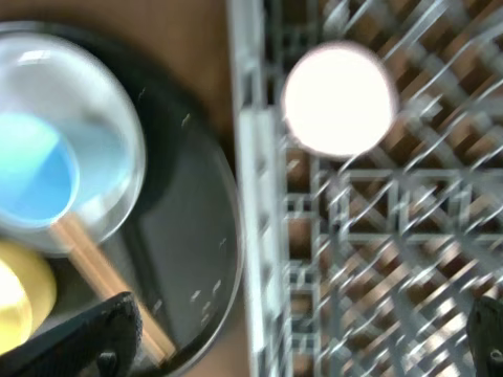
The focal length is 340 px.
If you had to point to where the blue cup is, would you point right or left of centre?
Left.
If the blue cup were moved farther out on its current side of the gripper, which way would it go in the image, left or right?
Left.
